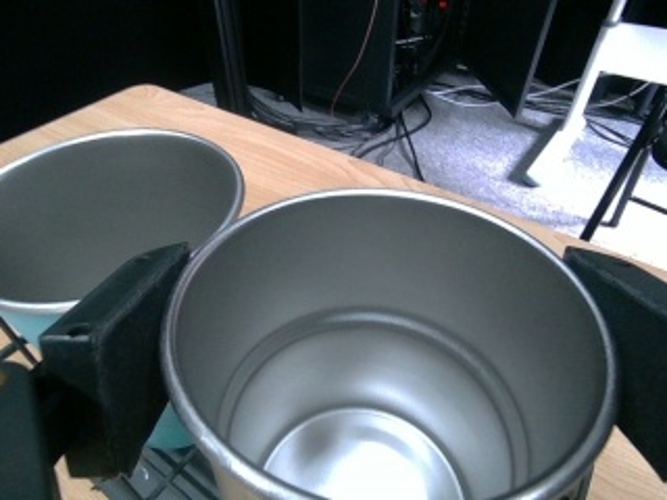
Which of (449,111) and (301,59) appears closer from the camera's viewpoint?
(301,59)

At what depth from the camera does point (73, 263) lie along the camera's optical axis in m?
0.170

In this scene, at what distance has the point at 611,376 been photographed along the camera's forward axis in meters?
0.072

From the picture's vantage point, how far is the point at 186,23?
152.0 centimetres

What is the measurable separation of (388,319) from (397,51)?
1726 millimetres

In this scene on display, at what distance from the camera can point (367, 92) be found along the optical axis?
5.243ft

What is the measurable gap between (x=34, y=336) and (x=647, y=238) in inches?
56.17

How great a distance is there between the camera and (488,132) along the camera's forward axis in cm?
169.4

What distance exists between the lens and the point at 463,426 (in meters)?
0.111

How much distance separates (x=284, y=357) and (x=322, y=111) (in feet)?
5.709

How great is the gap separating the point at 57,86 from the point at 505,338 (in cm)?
151.1

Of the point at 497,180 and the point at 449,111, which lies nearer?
the point at 497,180

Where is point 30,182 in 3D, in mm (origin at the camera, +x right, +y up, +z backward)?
(-104, 23, -152)

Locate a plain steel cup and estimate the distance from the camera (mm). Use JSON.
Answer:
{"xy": [386, 344], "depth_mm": 123}

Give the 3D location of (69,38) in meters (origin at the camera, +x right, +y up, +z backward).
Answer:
(-0.738, 0.593, -1.247)

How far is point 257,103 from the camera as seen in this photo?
1.801m

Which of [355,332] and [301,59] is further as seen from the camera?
[301,59]

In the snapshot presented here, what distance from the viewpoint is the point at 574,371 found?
82 mm
